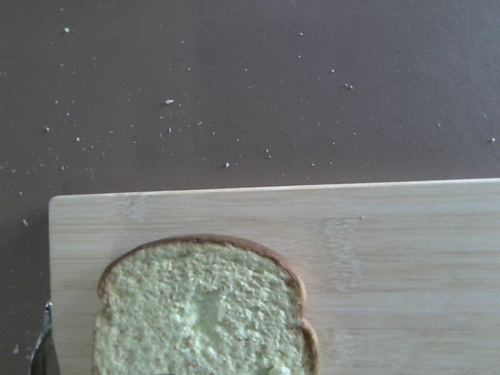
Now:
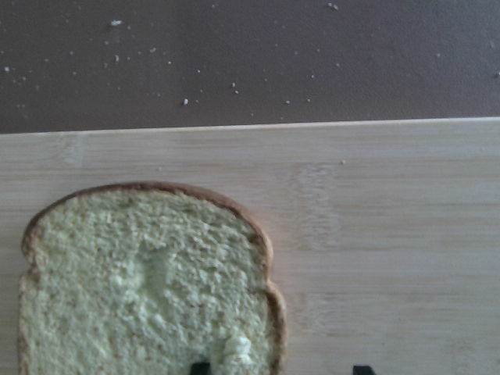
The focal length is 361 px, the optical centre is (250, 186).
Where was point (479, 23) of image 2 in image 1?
[472, 97]
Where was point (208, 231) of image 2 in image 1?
[253, 277]
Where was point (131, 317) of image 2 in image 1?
[188, 349]
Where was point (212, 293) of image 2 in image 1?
[256, 329]
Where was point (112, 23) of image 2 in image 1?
[166, 101]
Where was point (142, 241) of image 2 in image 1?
[197, 285]
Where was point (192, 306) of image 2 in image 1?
[239, 340]
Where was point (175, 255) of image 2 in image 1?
[225, 296]
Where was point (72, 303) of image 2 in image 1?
[138, 337]
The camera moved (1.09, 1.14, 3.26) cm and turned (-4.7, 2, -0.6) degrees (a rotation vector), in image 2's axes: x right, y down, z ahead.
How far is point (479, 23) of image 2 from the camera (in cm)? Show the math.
Match in image 1: (472, 97)
Lens distortion: small
With the camera's turn undone = (472, 97) rotated by (4.7, -2, 0.6) degrees = (461, 69)
Parallax in y = 69 - 23 = 46 px
Pixels from centre = 69 - 186 = -117 px
Depth = (focal length · move down - pixels from centre · move ahead) / parallax = (361 · 1.14 - (-117) · 3.26) / 46 = (411.54 - (-381.42)) / 46 = 792.96 / 46 = 17.2 cm
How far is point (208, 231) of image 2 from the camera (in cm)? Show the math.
Match in image 1: (253, 277)
Lens distortion: small
With the camera's turn undone = (253, 277) rotated by (4.7, -2, 0.6) degrees = (240, 246)
Parallax in x = 240 - 208 = 32 px
Pixels from centre = 240 - 250 = -10 px
Depth = (focal length · move right - pixels from centre · move ahead) / parallax = (361 · 1.09 - (-10) · 3.26) / 32 = (393.49 - (-32.6)) / 32 = 426.09 / 32 = 13.3 cm
